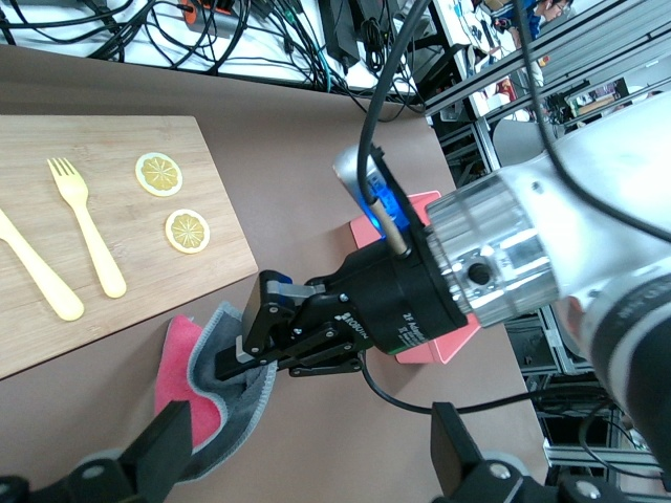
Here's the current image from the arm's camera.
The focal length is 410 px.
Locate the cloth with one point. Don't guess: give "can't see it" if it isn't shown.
<194, 392>
